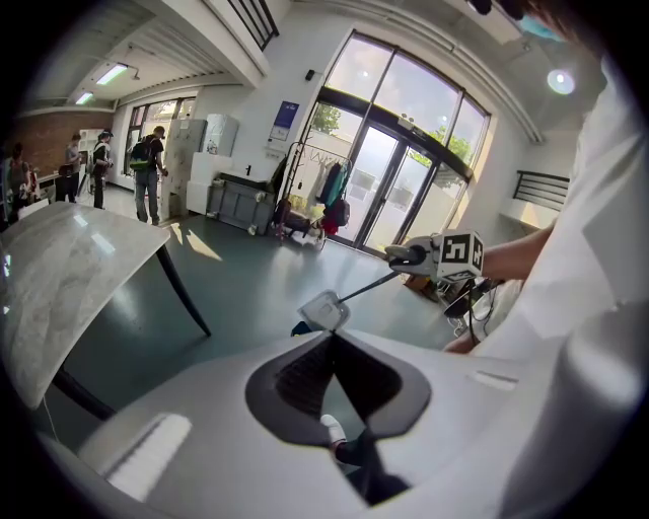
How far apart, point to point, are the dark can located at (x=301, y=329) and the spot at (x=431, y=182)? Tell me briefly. Looks like 10.9 feet.
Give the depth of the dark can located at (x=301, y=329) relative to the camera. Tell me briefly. 2.7 feet.
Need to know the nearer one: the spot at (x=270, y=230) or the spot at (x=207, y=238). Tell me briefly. the spot at (x=207, y=238)
